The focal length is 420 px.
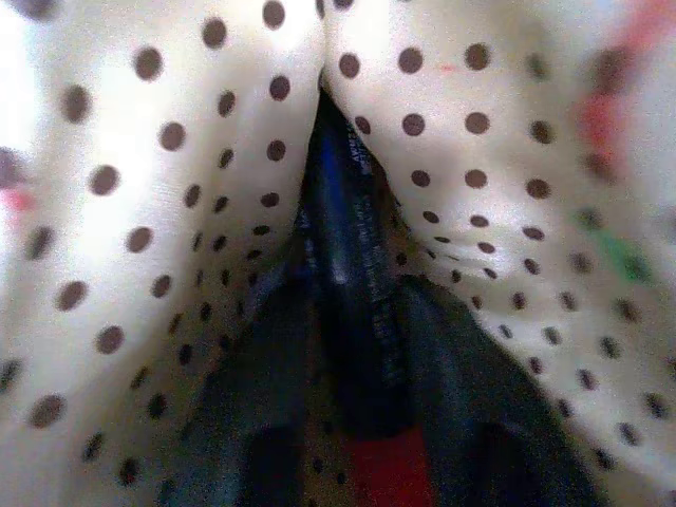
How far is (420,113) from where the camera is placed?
73 mm

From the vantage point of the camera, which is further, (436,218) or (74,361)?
(436,218)

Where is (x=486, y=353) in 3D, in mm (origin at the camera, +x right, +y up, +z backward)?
(26, -17, -71)

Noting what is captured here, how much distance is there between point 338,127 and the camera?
0.086m

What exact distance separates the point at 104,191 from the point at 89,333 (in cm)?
2.1

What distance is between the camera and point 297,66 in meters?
0.073

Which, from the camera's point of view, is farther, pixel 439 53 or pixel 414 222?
pixel 414 222

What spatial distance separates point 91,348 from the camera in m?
0.061

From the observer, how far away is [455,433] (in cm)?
6.2

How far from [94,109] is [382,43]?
45 millimetres

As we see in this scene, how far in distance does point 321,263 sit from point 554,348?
0.165 ft

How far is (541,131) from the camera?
6.5cm

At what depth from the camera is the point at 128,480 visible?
2.60 inches

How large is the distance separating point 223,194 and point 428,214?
4.5 cm

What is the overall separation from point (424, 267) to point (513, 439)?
0.047m

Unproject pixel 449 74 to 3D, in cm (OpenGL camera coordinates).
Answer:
(1.9, 2.9, -6.7)

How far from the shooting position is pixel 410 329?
3.37 inches

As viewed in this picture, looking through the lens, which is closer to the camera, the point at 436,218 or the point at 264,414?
the point at 264,414

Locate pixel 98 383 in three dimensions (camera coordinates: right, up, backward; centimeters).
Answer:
(-3.6, -2.0, -6.3)

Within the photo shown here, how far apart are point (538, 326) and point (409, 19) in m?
0.064

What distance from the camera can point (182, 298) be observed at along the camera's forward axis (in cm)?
7.2
